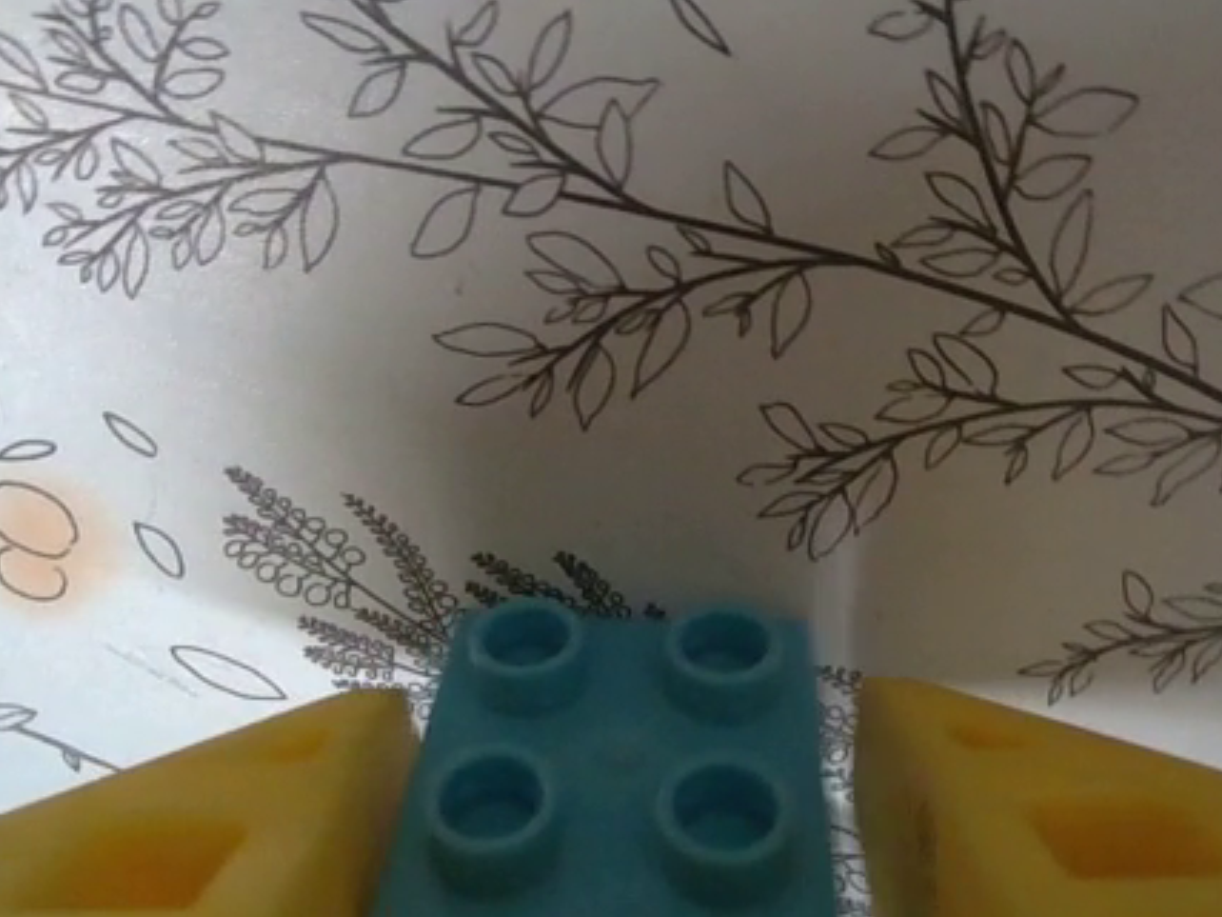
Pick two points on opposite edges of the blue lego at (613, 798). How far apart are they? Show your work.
Real span ≈ 3.1 cm
Endpoints: (406, 798), (823, 798)
Span in the image = 823 − 406 = 417 px
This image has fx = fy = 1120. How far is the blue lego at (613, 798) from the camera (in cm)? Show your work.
Distance from the camera = focal length × real span / span in the image = 1120 × 3.1 / 417 = 8.3 cm
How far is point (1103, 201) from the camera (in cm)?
7.9
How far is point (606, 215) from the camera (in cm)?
8.2
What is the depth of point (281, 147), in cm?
8.2
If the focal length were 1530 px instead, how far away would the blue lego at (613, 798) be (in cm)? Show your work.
Distance from the camera = focal length × real span / span in the image = 1530 × 3.1 / 417 = 11.4 cm
